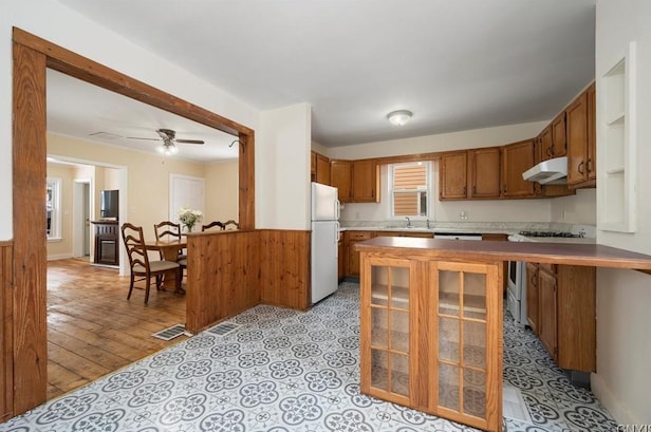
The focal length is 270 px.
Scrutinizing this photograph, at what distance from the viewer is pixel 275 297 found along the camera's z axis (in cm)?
352

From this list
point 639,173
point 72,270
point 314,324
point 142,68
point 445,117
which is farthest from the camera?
point 72,270

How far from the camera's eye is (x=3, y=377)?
1.49 metres

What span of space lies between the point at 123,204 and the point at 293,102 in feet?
13.4

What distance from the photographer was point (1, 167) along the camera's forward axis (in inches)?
58.7

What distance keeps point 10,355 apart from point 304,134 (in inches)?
118

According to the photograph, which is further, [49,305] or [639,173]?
[49,305]

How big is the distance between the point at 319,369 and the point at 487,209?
12.3 ft

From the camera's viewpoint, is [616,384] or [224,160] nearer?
[616,384]

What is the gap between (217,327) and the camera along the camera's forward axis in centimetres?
280

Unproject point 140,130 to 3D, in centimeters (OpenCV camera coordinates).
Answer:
(-291, -133, 426)

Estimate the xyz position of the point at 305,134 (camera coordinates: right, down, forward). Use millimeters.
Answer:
(-247, -999, 3392)

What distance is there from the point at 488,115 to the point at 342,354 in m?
3.63

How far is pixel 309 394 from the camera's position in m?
1.77

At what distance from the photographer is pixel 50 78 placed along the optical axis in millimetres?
2608

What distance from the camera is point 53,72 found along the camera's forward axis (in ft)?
8.21

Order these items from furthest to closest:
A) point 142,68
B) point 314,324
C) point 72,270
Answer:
point 72,270 → point 314,324 → point 142,68

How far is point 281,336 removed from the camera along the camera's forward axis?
2.63 meters

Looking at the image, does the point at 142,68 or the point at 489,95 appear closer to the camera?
the point at 142,68

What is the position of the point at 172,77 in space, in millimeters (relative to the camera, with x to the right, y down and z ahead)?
(-1401, -1263, 2502)

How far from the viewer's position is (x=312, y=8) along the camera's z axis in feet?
6.03

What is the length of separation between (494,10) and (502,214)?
325 centimetres

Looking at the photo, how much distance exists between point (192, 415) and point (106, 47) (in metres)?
2.59
